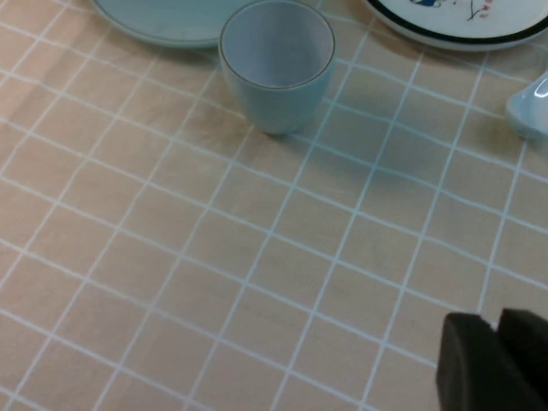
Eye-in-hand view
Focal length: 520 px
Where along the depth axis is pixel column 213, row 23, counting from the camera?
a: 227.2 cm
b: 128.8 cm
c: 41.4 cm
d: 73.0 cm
c: 41.4 cm

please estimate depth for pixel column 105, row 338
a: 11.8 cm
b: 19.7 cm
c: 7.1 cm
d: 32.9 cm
d: 32.9 cm

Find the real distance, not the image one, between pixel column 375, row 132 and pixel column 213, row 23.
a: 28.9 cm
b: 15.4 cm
b: 15.4 cm

